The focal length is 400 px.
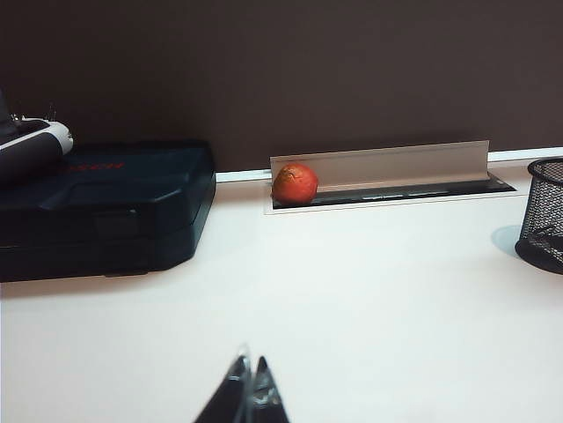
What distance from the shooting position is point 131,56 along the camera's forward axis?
615mm

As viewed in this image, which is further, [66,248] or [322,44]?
[322,44]

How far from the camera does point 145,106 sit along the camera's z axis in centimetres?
65.1

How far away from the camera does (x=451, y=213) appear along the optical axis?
1.823 feet

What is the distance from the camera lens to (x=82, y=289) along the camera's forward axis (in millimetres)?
443

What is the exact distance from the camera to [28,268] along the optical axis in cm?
45.7

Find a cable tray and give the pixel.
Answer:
(379,171)

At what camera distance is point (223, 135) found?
680 mm

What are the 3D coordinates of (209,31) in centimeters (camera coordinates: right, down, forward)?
(-11.9, -27.2, 60.3)

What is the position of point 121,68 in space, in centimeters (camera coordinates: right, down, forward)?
(-25.9, -22.3, 62.2)

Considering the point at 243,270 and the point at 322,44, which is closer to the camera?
the point at 243,270

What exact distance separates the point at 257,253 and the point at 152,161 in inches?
8.06

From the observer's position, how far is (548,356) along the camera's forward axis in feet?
1.037

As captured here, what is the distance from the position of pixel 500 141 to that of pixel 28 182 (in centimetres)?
73.2

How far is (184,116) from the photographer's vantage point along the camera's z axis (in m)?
0.663

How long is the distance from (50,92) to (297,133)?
399 millimetres

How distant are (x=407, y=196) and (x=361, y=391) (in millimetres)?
384
